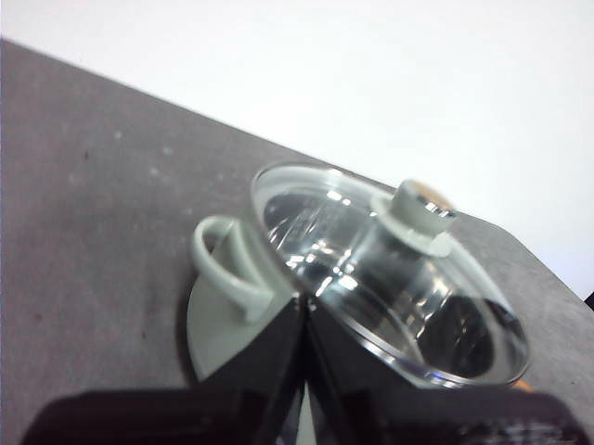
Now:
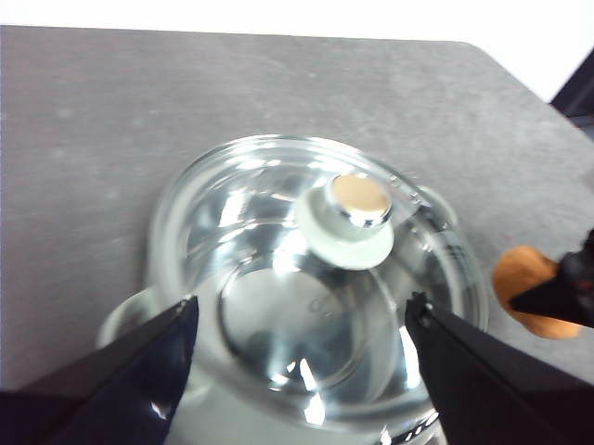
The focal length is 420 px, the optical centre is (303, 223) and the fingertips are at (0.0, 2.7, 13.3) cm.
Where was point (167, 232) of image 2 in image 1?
[261, 192]
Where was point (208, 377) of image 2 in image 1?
[281, 282]
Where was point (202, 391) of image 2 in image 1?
[269, 295]
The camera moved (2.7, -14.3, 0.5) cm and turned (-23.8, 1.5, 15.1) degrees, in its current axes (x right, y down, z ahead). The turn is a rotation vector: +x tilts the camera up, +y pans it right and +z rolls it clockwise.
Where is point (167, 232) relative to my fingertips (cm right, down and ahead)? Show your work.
In image 1: (261, 192)
Lens distortion: small
Without the rotation = (261, 192) rotated by (23.8, -1.5, -15.1) degrees = (211, 17)
Disparity in y = 17 - 232 = -215 px
Pixels from centre = 17 - 223 = -206 px
Depth = (focal length * move down - pixels from centre * move ahead) / disparity = (420 * (-14.3) - (-206) * 0.5) / (-215) = (-6006 - (-103)) / (-215) = -5903 / (-215) = 27.5 cm
Right of the camera = (x - centre x) * depth / focal length = (167 - 303) * 27.5 / 420 = -8.9 cm
Down from the camera = (y - centre y) * depth / focal length = (232 - 223) * 27.5 / 420 = 0.6 cm
Offset = (right, down, depth) - fingertips = (-8.9, 0.6, 27.5) - (0.0, 2.7, 13.3) = (-8.9, -2.1, 14.2) cm
Would closing now pinch that exact spot? no
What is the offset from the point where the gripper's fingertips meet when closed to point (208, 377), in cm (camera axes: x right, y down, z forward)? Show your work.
In image 1: (281, 282)
Lens distortion: small
Without the rotation = (281, 282) rotated by (23.8, -1.5, -15.1) degrees = (262, 112)
Disparity in y = 112 - 377 = -265 px
Pixels from centre = 112 - 223 = -111 px
Depth = (focal length * move down - pixels from centre * move ahead) / disparity = (420 * (-14.3) - (-111) * 0.5) / (-265) = (-6006 - (-55.5)) / (-265) = -5950.5 / (-265) = 22.5 cm
Right of the camera = (x - centre x) * depth / focal length = (208 - 303) * 22.5 / 420 = -5.1 cm
Down from the camera = (y - centre y) * depth / focal length = (377 - 223) * 22.5 / 420 = 8.2 cm
Offset = (right, down, depth) - fingertips = (-5.1, 8.2, 22.5) - (0.0, 2.7, 13.3) = (-5.1, 5.5, 9.2) cm
Would closing now pinch that exact spot? no
